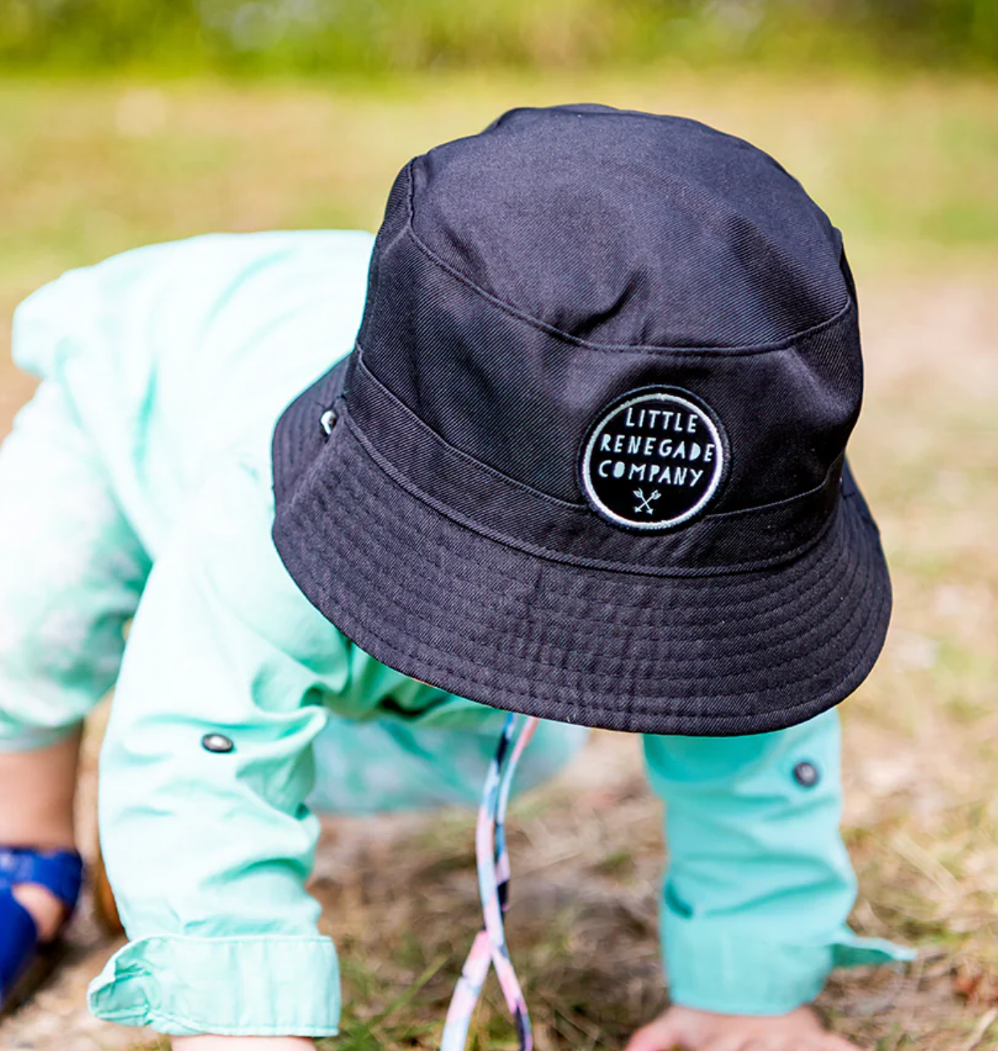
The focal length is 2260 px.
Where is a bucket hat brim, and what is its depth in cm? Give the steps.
Position in the image: (571, 610)
Edges: (277, 534), (870, 668)
Size in pixels = sqrt((870 - 277)^2 + (668 - 534)^2) = 608 px
Real size: about 22.4 cm
Depth = focal length * real size / size in pixels = 2260 * 22.4 / 608 = 83.3 cm
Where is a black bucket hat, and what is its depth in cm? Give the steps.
Position in the image: (597, 433)
Edges: (521, 109), (664, 732)
Size in pixels = sqrt((664 - 521)^2 + (732 - 109)^2) = 639 px
Real size: about 23.2 cm
Depth = focal length * real size / size in pixels = 2260 * 23.2 / 639 = 82.1 cm
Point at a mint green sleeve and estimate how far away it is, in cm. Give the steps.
Position in the image: (215, 804)
Edges: (215, 1031), (228, 468)
Size in pixels = sqrt((228 - 215)^2 + (1031 - 468)^2) = 563 px
Real size: about 22.8 cm
Depth = focal length * real size / size in pixels = 2260 * 22.8 / 563 = 91.5 cm
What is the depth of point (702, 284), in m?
0.801
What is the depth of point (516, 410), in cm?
80.5
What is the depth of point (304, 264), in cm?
110.9
